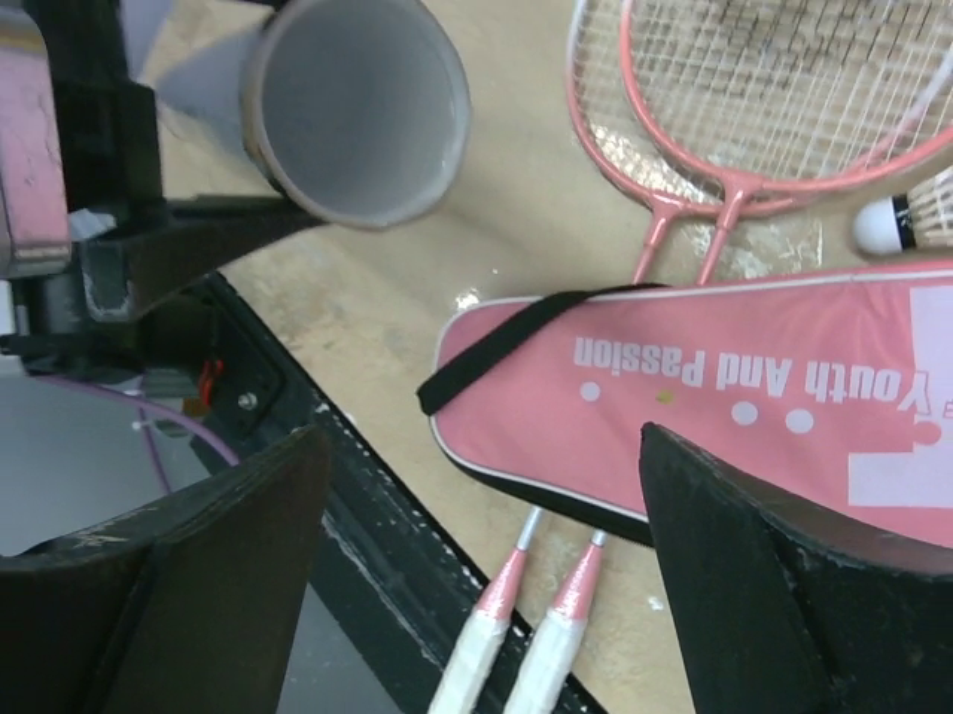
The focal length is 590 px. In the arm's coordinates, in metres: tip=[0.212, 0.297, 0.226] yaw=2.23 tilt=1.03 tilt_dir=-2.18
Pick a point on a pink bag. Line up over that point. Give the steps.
Pink bag: at (715, 403)
Going straight down, the gripper lands at: (650, 422)
Gap right in the picture ≈ 0.039 m
Gap up in the picture ≈ 0.010 m
Picture right, in the arm's axes = (cos(yaw), sin(yaw)) = (cos(2.23), sin(2.23)) = (-0.612, 0.790)
Picture up, in the arm's axes = (-sin(yaw), cos(yaw)) = (-0.790, -0.612)
Move = gap right × picture right + gap up × picture up = 0.039 × (-0.612, 0.790) + 0.010 × (-0.790, -0.612) = (-0.032, 0.025) m
Goal = tip + move = (0.212, 0.297) + (-0.032, 0.025) = (0.180, 0.322) m
Length of the move = √((-0.032)² + 0.025²) = 0.041 m
Lined up before the move (within 0.02 m)? 0.041 ≥ 0.02, so no
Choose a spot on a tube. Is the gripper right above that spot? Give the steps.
Tube: at (358, 104)
Going straight down, the gripper lands at: (650, 422)
Gap right in the picture ≈ -0.045 m
Gap up in the picture ≈ 0.102 m
Picture right, in the arm's axes = (cos(yaw), sin(yaw)) = (cos(2.23), sin(2.23)) = (-0.612, 0.790)
Picture up, in the arm's axes = (-sin(yaw), cos(yaw)) = (-0.790, -0.612)
Move = gap right × picture right + gap up × picture up = -0.045 × (-0.612, 0.790) + 0.102 × (-0.790, -0.612) = (-0.053, -0.098) m
Goal = tip + move = (0.212, 0.297) + (-0.053, -0.098) = (0.159, 0.199) m
Length of the move = √((-0.053)² + (-0.098)²) = 0.111 m
Lined up (within 0.02 m)? 0.111 ≥ 0.02, so no
